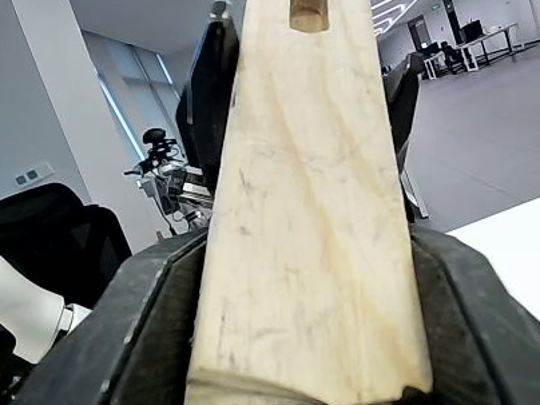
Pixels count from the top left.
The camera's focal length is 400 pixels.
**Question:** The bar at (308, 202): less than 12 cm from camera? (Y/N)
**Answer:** Y.

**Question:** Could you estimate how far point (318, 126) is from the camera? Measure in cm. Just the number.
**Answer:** 9.2

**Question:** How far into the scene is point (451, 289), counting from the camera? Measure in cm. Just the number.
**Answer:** 6.3

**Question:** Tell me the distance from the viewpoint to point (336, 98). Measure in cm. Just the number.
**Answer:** 9.6

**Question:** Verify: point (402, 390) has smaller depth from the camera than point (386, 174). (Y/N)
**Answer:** Y.

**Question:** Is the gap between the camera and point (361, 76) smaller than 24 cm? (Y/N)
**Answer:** Y.

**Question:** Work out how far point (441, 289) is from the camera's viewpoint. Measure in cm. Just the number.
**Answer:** 6.5

